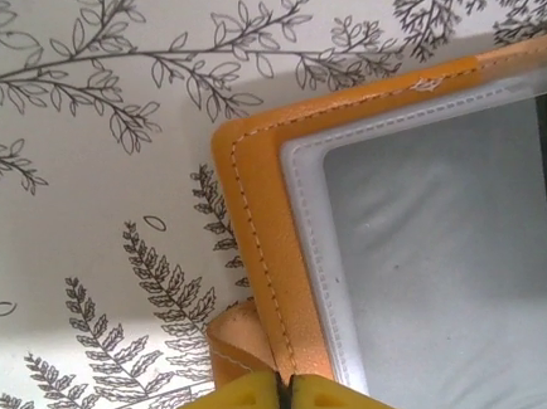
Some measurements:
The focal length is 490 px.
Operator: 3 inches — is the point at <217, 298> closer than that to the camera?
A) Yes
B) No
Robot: B
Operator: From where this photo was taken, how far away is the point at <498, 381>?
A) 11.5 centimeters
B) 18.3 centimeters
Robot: A
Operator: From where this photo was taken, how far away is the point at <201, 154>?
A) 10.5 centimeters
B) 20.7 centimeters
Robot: A
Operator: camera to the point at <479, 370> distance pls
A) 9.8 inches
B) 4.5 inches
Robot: B
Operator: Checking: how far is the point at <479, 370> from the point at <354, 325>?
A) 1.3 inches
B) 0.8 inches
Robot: A
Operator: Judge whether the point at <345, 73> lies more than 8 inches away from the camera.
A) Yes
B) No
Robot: B
